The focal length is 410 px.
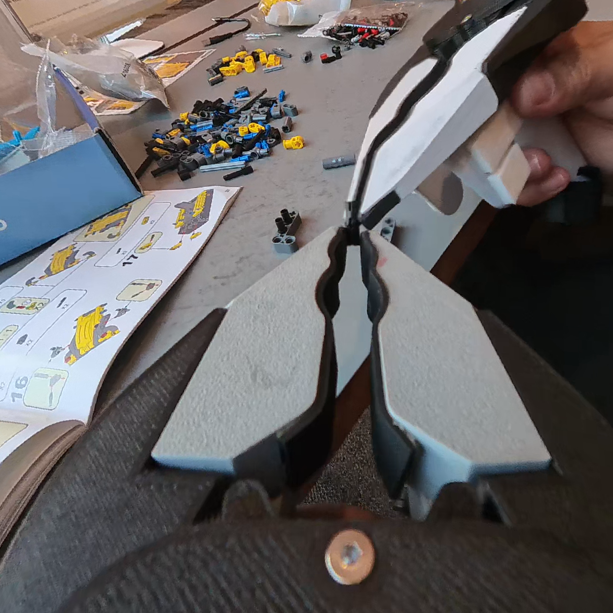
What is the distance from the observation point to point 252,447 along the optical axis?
2.75 inches

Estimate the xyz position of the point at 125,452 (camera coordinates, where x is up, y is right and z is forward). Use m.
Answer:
(-0.023, -0.028, 0.072)

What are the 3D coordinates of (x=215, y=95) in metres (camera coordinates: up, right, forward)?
(0.237, -0.098, 0.450)

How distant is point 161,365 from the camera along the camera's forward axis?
8.6 cm

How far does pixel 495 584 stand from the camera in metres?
0.048

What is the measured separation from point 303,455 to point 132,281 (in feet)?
0.700

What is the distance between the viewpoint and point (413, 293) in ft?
0.322

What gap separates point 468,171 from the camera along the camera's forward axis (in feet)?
0.491

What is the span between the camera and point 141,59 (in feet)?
2.065

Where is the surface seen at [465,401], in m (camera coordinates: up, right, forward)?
(-0.017, 0.029, 0.072)

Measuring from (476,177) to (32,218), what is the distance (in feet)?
0.975

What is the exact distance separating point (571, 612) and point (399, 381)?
0.040 meters

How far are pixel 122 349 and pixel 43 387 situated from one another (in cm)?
3.6

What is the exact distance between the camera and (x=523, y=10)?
13.4 centimetres

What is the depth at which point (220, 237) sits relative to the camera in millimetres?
273

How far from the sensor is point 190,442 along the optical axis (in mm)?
72
